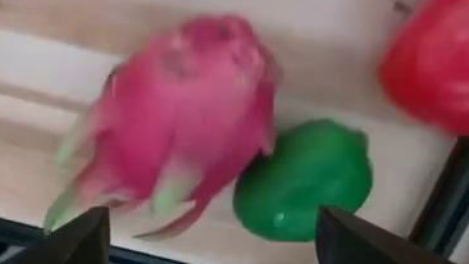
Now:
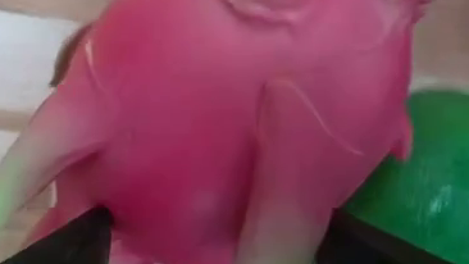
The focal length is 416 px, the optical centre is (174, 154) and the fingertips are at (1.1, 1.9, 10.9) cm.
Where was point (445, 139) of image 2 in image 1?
[311, 147]
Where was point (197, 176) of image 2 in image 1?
[151, 145]
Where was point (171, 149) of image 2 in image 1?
[139, 135]
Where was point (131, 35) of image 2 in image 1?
[130, 80]
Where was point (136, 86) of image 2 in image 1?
[127, 106]
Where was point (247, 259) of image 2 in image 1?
[162, 180]
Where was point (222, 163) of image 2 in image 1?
[161, 145]
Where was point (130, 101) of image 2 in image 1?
[126, 109]
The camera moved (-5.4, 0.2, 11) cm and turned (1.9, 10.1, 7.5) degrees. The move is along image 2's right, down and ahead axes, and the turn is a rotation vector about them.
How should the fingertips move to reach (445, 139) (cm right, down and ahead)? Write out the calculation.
In image 1: (311, 147)
Lens distortion: small
Corrected for the turn = (311, 147) rotated by (-1.9, -10.1, -7.5) degrees = (232, 148)
Parallax in x = 232 - 445 = -213 px
Pixels from centre = 232 - 174 = 58 px
Depth = (focal length · move right - pixels from centre · move ahead) / parallax = (416 · (-5.4) - 58 · 11) / (-213) = (-2246.4 - 638) / (-213) = -2884.4 / (-213) = 13.5 cm
Right of the camera = (x - centre x) · depth / focal length = (445 - 174) · 13.5 / 416 = 8.8 cm
Down from the camera = (y - centre y) · depth / focal length = (139 - 154) · 13.5 / 416 = -0.5 cm
From the fingertips = (right, down, depth) - fingertips = (8.8, -0.5, 13.5) - (1.1, 1.9, 10.9) = (7.7, -2.4, 2.6) cm
Between the fingers? no
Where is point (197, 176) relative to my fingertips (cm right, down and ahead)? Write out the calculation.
In image 1: (151, 145)
Lens distortion: small
Corrected for the turn = (151, 145) rotated by (-1.9, -10.1, -7.5) degrees = (76, 167)
Parallax in x = 76 - 197 = -121 px
Pixels from centre = 76 - 174 = -98 px
Depth = (focal length · move right - pixels from centre · move ahead) / parallax = (416 · (-5.4) - (-98) · 11) / (-121) = (-2246.4 - (-1078)) / (-121) = -1168.4 / (-121) = 9.7 cm
Right of the camera = (x - centre x) · depth / focal length = (197 - 174) · 9.7 / 416 = 0.5 cm
Down from the camera = (y - centre y) · depth / focal length = (176 - 154) · 9.7 / 416 = 0.5 cm
From the fingertips = (right, down, depth) - fingertips = (0.5, 0.5, 9.7) - (1.1, 1.9, 10.9) = (-0.6, -1.4, -1.2) cm
Between the fingers? maybe
